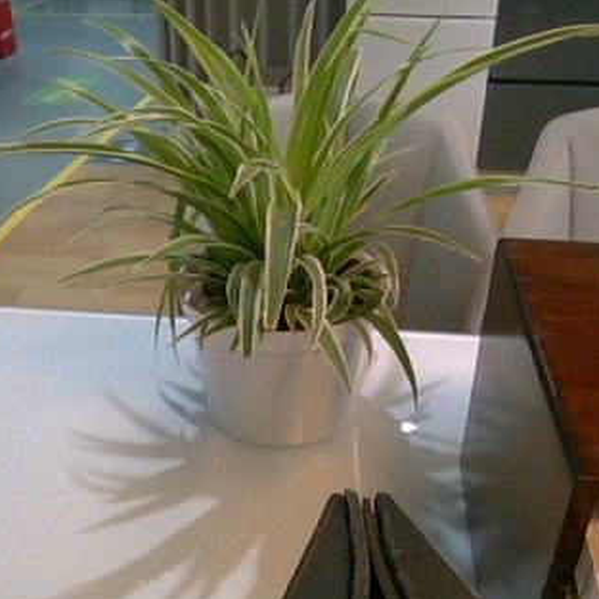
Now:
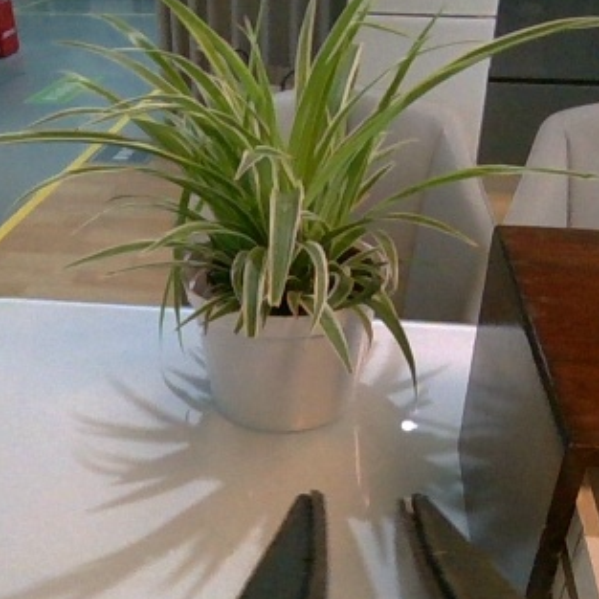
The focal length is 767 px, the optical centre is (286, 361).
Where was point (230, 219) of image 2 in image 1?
[227, 231]
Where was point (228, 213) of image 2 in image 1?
[225, 225]
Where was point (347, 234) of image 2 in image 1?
[346, 246]
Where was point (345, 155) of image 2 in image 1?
[344, 165]
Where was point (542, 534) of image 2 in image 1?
[550, 567]
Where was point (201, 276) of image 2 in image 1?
[197, 288]
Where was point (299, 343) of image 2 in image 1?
[297, 359]
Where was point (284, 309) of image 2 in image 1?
[281, 324]
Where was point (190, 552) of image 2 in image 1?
[185, 574]
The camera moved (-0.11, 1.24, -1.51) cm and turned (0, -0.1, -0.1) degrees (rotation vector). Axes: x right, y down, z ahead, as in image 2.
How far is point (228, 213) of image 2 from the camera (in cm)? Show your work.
In image 1: (225, 225)
Lens distortion: small
Corrected for the turn = (225, 225) rotated by (0, 0.1, 0.1) degrees = (227, 225)
Shift in y = 225 - 213 = 12 px
Pixels from centre = 225 - 361 = -136 px
Depth = (focal length * move down - pixels from centre * move ahead) / shift = (767 * 1.24 - (-136) * (-1.51)) / 12 = (951.08 - 205.36) / 12 = 745.72 / 12 = 62.1 cm
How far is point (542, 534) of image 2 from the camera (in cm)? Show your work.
In image 1: (550, 567)
Lens distortion: small
Corrected for the turn = (550, 567) rotated by (0, 0.1, 0.1) degrees = (551, 568)
Shift in y = 568 - 534 = 34 px
Pixels from centre = 568 - 361 = 207 px
Depth = (focal length * move down - pixels from centre * move ahead) / shift = (767 * 1.24 - 207 * (-1.51)) / 34 = (951.08 - (-312.57)) / 34 = 1263.65 / 34 = 37.2 cm
